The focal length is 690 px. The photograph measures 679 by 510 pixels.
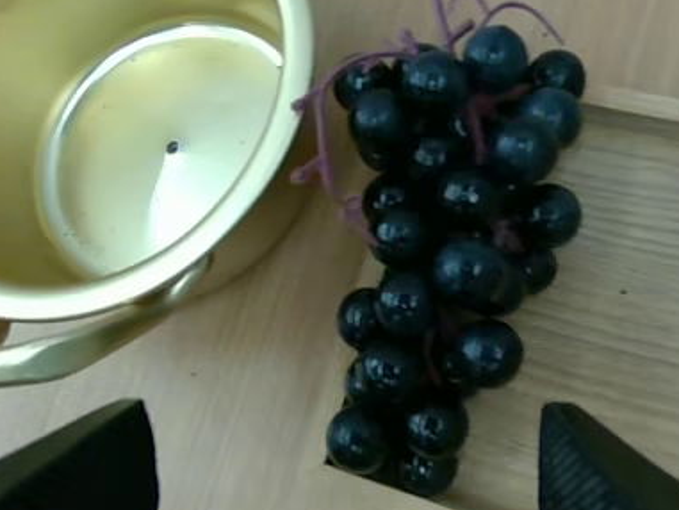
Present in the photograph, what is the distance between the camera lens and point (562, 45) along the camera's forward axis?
271 millimetres

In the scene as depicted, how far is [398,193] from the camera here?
22.0cm

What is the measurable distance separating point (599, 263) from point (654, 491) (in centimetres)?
16.8

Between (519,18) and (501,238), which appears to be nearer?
(501,238)

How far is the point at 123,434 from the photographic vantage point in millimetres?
113

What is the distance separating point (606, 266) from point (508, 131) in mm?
70

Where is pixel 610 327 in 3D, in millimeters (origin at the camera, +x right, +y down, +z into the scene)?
(93, 25, 229)

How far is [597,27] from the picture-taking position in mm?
268

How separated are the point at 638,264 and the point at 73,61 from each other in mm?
255

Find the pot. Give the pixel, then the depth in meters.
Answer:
(82, 150), 0.321 meters

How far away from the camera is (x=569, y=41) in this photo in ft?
0.886

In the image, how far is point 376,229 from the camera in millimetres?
214

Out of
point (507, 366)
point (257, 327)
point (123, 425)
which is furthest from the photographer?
point (257, 327)

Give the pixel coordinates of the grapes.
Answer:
(446, 273)

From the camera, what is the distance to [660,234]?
0.232 m

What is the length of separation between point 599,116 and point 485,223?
75 mm

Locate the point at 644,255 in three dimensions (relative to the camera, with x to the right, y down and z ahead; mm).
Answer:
(107, 0, 232)

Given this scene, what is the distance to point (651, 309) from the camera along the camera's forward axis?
8.92 inches

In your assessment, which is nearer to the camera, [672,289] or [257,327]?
[672,289]
